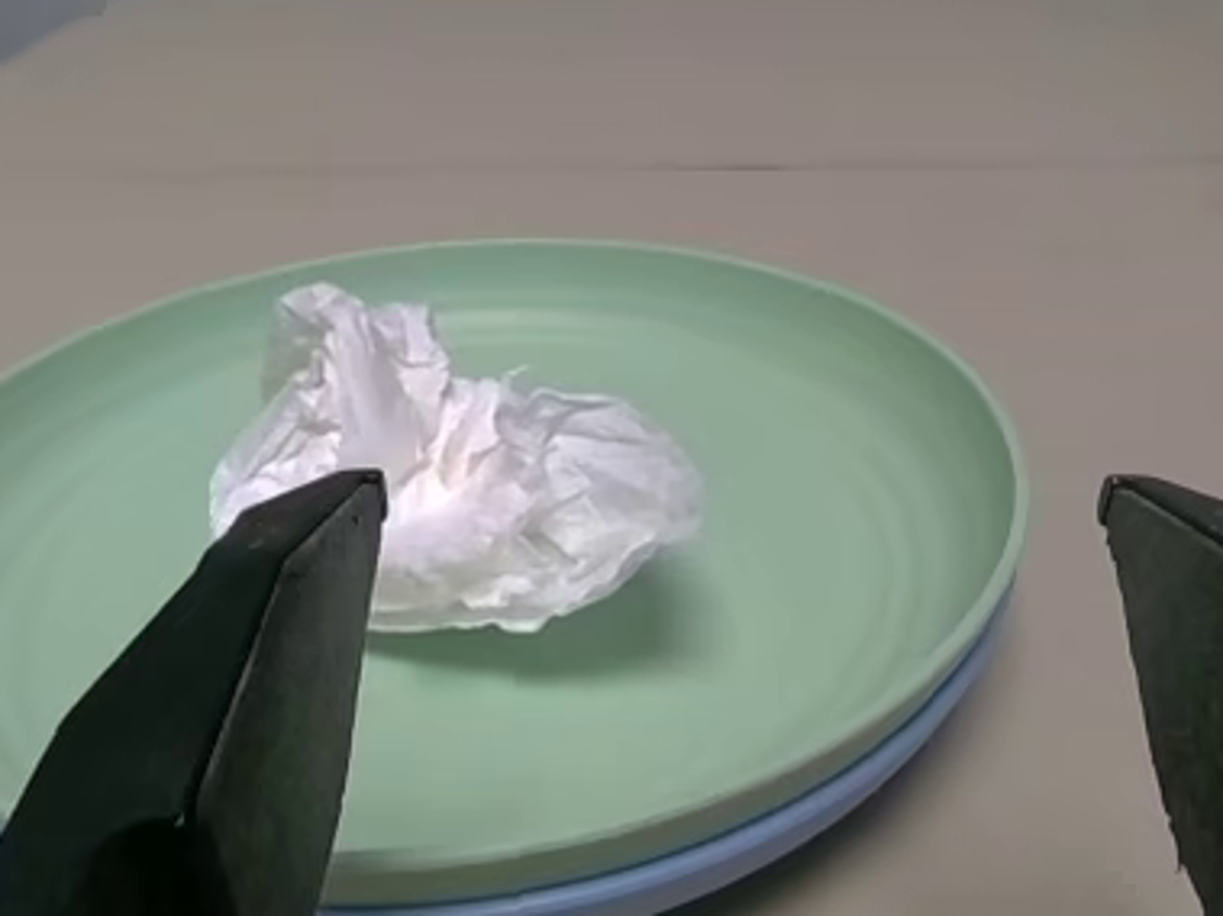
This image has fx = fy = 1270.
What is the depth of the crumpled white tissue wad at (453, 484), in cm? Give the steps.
Actual size ≈ 4.4 cm
Edges: (385, 630), (504, 379)
Size in the image = √((504 − 385)² + (630 − 379)²) = 278 px
Depth = focal length × actual size ÷ size in the image = 1270 × 4.4 ÷ 278 = 20.1 cm
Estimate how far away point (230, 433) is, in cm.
24.7
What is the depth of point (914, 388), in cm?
23.4
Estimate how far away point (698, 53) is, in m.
0.585
